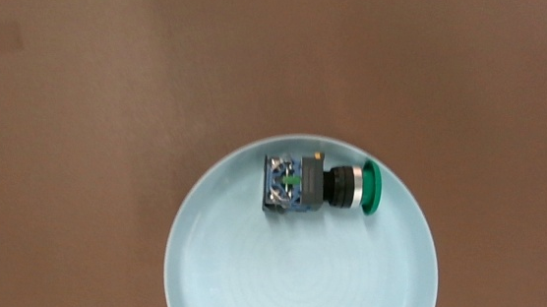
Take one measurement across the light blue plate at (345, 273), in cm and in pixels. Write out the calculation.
True size ≈ 18.2 cm
Edge pixels: (173, 224), (437, 272)
Apparent size = √((437 - 173)² + (272 - 224)²) = 268 px
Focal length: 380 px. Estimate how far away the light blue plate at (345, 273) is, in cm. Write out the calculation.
Distance = focal length · true size / apparent size = 380 · 18.2 / 268 = 25.8 cm
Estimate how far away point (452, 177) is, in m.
0.29
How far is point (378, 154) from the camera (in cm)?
28.9
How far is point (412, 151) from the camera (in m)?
0.29
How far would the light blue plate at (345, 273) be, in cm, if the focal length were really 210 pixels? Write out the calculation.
Distance = focal length · true size / apparent size = 210 · 18.2 / 268 = 14.3 cm
